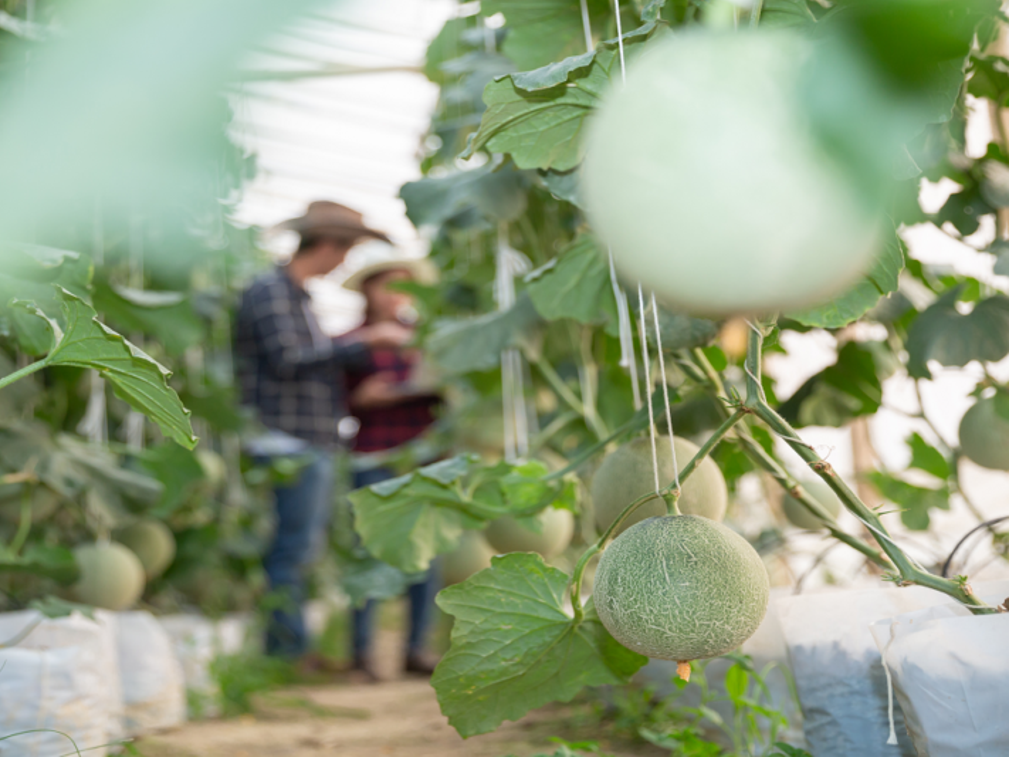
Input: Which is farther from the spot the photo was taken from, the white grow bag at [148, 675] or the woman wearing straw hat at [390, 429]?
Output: the woman wearing straw hat
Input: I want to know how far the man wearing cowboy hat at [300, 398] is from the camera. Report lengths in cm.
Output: 449.7 centimeters
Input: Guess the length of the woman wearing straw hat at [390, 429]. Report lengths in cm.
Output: 163.5 centimeters
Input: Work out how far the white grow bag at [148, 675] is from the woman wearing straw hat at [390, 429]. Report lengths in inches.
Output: 73.0 inches
